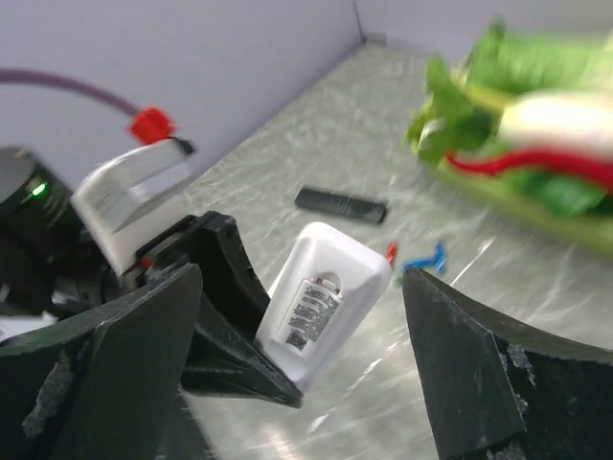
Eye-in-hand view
Report the depth value at the point at (x=158, y=220). Answer in cm. Round it. Use a full sentence.
Along the camera's viewing axis, the point at (x=158, y=220) is 22 centimetres out.
I'd like the distance from the camera to the point at (x=468, y=195). Answer in cm. Round it. Use a full sentence.
From the viewpoint of this photo, the point at (x=468, y=195) is 52 centimetres away.
please estimate depth for the point at (x=159, y=423)
Answer in cm. Round it. Use a full sentence.
Looking through the camera, the point at (x=159, y=423) is about 11 centimetres away.
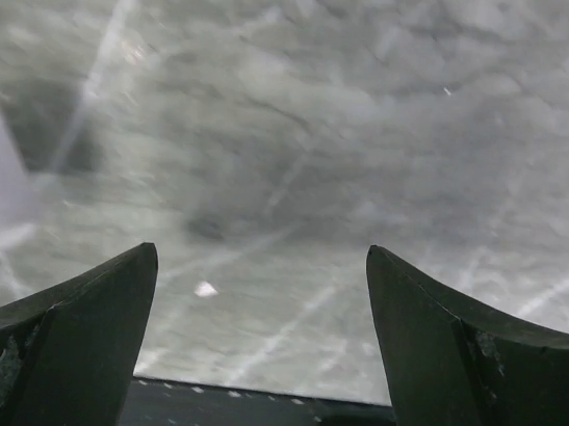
Report the depth value at the point at (x=419, y=217). Answer in cm. Round it. Use a full sentence.
Along the camera's viewing axis, the point at (x=419, y=217) is 17 centimetres out.
I'd like the distance from the camera to the point at (x=97, y=368). Answer in cm. Round it. Use a full sentence.
From the viewpoint of this photo, the point at (x=97, y=368) is 10 centimetres away.
please estimate depth for the point at (x=308, y=149)
Answer in cm. Round it. Use a full sentence.
Looking through the camera, the point at (x=308, y=149) is about 15 centimetres away.
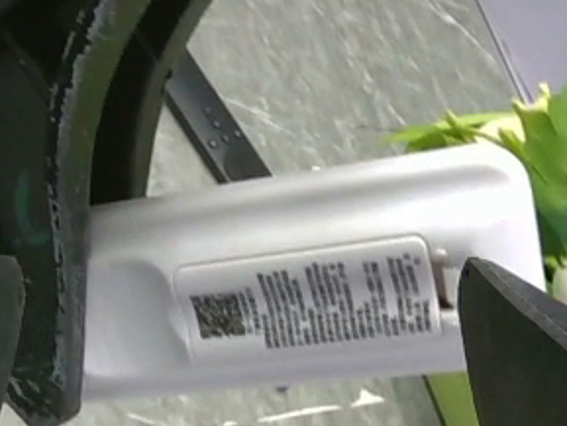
Report the depth value at the point at (x=126, y=26). Answer in cm. Round it. Use a full sentence.
Along the camera's viewing axis, the point at (x=126, y=26) is 15 centimetres out.
I'd like the distance from the camera to the point at (x=191, y=295). Answer in cm. Round it. Use a full sentence.
From the viewpoint of this photo, the point at (x=191, y=295) is 17 centimetres away.
please estimate depth for the point at (x=232, y=228)
Answer in cm. Round it. Use a full sentence.
Looking through the camera, the point at (x=232, y=228) is about 17 centimetres away.
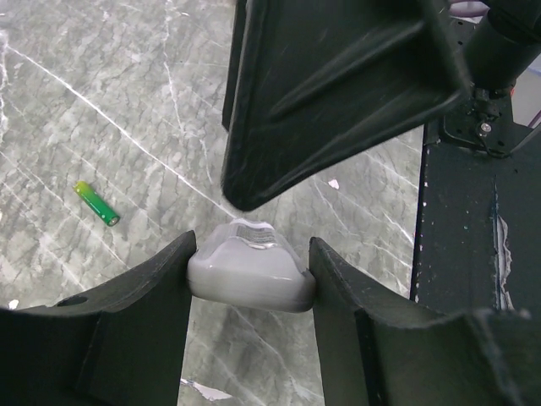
Report the depth value at the point at (x=85, y=305). Answer in cm. Round it. Use a full sentence.
Along the camera's viewing axis, the point at (x=85, y=305) is 7 centimetres out.
I'd like the distance from the camera to the point at (x=262, y=237). Answer in cm. Round it. Use a full sentence.
From the viewpoint of this photo, the point at (x=262, y=237) is 13 centimetres away.
please estimate depth for the point at (x=150, y=375)
Answer in cm. Round it. Use a full sentence.
Looking through the camera, the point at (x=150, y=375) is about 9 centimetres away.
